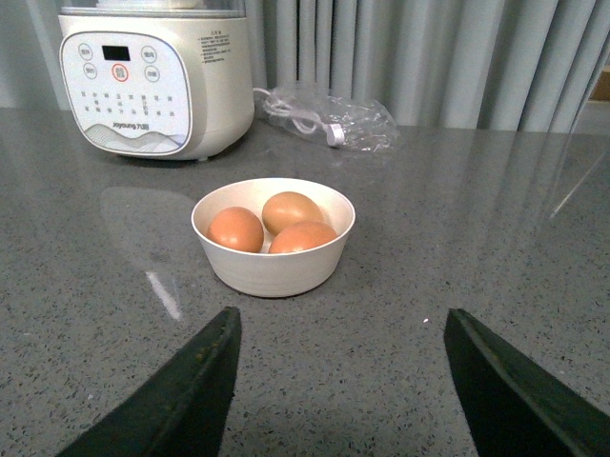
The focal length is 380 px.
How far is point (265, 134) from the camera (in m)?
0.624
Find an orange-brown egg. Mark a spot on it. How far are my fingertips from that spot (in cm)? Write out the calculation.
Where the fingertips would meet: at (335, 318), depth ≈ 10.0 cm
Orange-brown egg: at (287, 208), depth ≈ 30.1 cm
Ahead = object depth - fingertip depth = 30.1 - 10.0 = 20.1 cm
Right of the fingertips ≈ -2.3 cm
Down from the fingertips ≈ -4.2 cm
Straight-line distance = sqrt(ahead^2 + right^2 + down^2) = sqrt(20.1^2 + (-2.3)^2 + (-4.2)^2) = 20.7 cm
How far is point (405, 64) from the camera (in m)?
0.646
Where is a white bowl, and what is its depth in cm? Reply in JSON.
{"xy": [261, 275], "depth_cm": 24.7}
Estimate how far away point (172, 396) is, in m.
0.067
